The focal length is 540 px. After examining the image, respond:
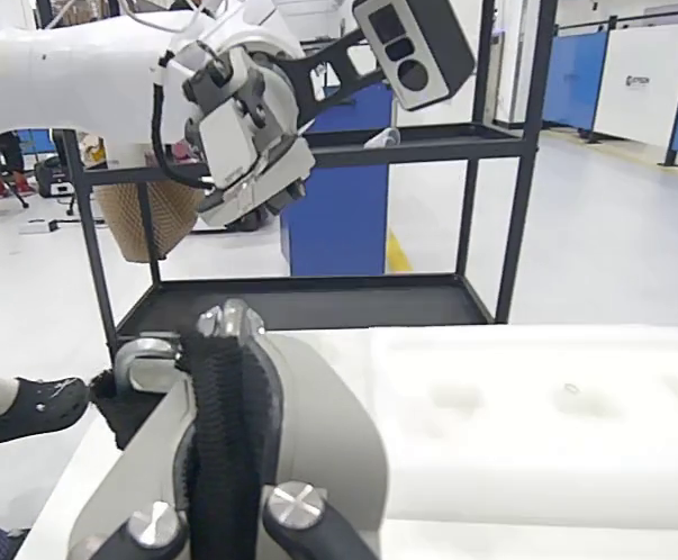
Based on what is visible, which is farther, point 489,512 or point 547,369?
point 547,369

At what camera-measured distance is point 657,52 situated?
4.434 metres

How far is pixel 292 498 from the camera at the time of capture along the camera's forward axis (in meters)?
0.084

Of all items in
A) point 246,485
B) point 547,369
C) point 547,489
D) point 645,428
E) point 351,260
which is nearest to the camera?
point 246,485

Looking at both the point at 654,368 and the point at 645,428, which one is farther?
the point at 654,368

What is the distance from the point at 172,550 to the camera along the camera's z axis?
0.076 meters

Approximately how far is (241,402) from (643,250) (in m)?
3.097

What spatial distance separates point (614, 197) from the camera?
388.8 centimetres

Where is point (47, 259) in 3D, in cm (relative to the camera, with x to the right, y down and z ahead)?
(-158.3, -13.0, 275.2)

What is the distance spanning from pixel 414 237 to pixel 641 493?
2627 mm

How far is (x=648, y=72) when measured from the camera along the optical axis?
14.891 feet

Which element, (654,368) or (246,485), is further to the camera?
(654,368)

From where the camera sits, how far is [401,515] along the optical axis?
0.355 metres

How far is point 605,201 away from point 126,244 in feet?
10.597

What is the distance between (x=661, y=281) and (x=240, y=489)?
270.1 centimetres

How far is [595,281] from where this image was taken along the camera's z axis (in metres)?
2.434

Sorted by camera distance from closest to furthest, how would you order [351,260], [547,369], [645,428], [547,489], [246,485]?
1. [246,485]
2. [547,489]
3. [645,428]
4. [547,369]
5. [351,260]

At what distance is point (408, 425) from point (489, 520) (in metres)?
0.084

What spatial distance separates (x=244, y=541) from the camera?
10.5 centimetres

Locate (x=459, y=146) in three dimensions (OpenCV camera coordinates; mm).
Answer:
(197, -225, 1035)

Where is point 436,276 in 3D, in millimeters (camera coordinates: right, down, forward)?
(220, -3, 1376)

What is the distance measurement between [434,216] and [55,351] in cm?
226.6

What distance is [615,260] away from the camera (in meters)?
2.698
